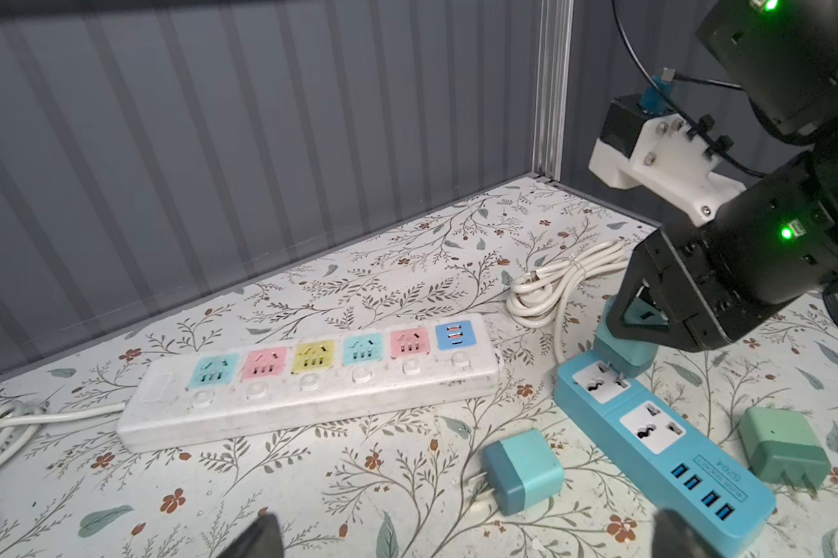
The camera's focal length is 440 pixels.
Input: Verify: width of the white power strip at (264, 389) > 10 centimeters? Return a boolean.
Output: False
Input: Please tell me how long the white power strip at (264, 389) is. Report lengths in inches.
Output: 11.8
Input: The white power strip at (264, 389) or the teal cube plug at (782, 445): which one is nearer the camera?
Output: teal cube plug
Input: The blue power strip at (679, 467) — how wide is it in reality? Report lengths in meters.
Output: 0.056
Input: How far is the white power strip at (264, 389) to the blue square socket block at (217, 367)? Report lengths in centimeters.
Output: 5.8
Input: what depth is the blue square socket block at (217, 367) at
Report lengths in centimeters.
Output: 37.6
